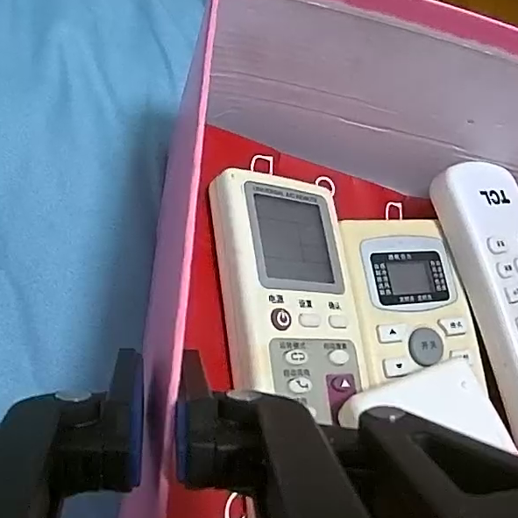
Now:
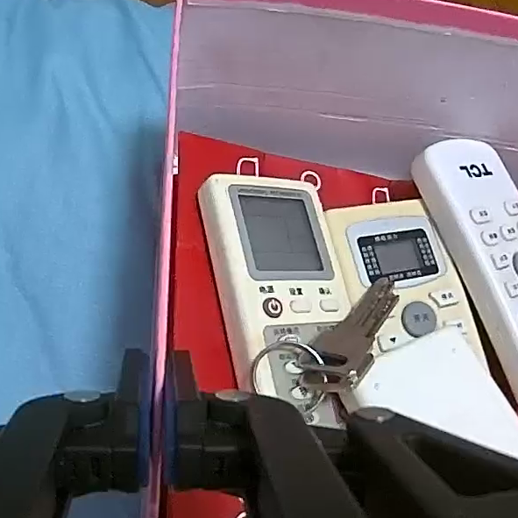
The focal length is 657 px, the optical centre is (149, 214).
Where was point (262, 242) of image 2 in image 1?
[274, 247]
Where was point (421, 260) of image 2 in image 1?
[432, 284]
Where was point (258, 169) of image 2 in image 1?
[272, 168]
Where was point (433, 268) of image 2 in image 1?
[444, 294]
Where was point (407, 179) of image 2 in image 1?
[422, 197]
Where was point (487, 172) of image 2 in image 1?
[505, 200]
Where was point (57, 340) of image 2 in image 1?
[41, 332]
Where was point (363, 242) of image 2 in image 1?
[376, 258]
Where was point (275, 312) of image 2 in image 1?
[283, 324]
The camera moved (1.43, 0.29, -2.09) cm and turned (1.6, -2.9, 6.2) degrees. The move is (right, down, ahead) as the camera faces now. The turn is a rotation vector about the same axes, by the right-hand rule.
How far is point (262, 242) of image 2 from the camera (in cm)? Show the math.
In image 1: (274, 247)
Lens distortion: small
Corrected for the turn = (274, 247) rotated by (-1.6, 2.9, -6.2) degrees = (313, 250)
Shift in x = 313 - 262 = 51 px
Pixels from centre = 313 - 149 = 164 px
Depth = (focal length * move right - pixels from centre * move ahead) / shift = (657 * 1.43 - 164 * (-2.09)) / 51 = (939.51 - (-342.76)) / 51 = 1282.27 / 51 = 25.1 cm
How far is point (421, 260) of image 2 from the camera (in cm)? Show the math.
In image 1: (432, 284)
Lens distortion: too large to triangulate
Depth by eye ~ 26.0 cm
